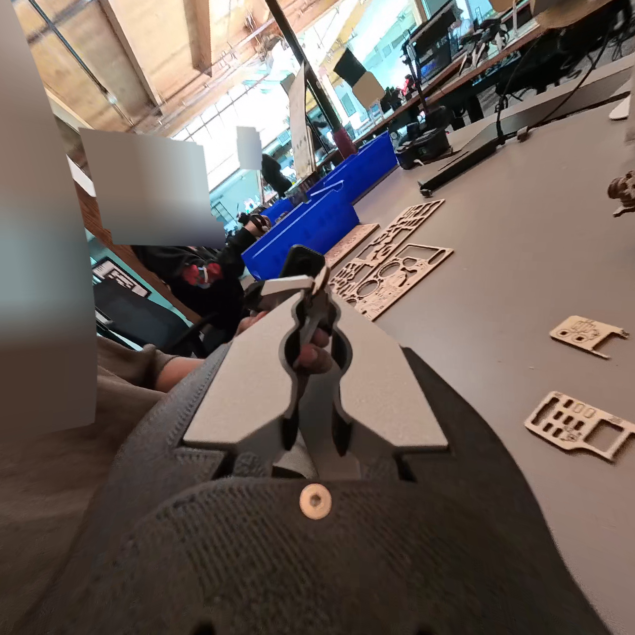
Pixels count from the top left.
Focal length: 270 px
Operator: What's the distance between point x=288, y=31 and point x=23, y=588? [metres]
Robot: The vector from point x=288, y=31 to point x=23, y=588 has a length of 2.02 metres.
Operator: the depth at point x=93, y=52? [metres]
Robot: The photo places point x=93, y=52 at a depth of 3.37 metres.
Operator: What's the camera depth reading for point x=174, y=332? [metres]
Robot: Looking through the camera, point x=174, y=332 is about 1.37 metres away.
